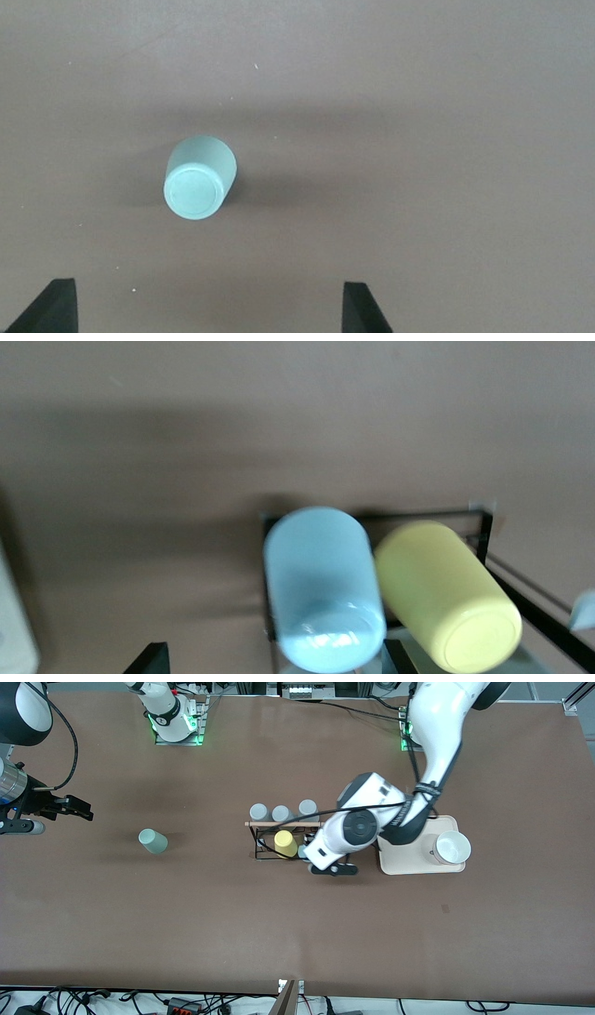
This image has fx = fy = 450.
In this picture, the mint cup at x=197, y=179 is left of the gripper or right?
left
Project the fingertip-to-mint cup at x=197, y=179 vector onto the approach axis: how long is it in cm?
around 25.1 cm
